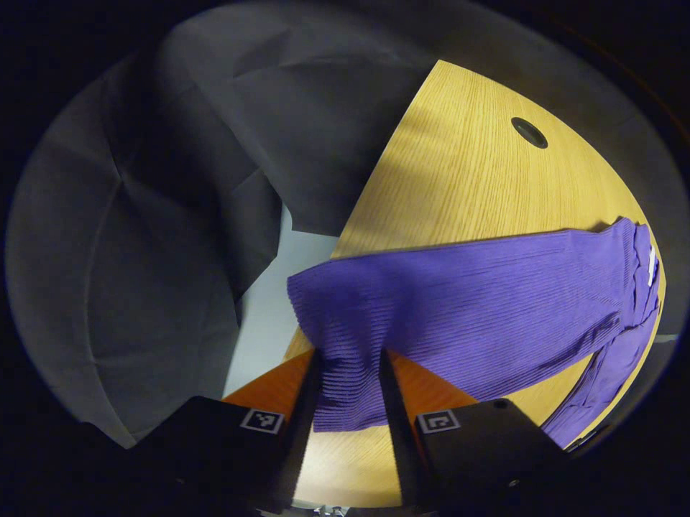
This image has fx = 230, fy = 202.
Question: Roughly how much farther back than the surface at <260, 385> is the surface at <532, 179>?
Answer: The gap is 0.063 metres.

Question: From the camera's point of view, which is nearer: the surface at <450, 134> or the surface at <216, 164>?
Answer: Pretty sure it's the surface at <450, 134>.

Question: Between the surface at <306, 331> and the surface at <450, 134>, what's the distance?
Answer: 0.211 metres

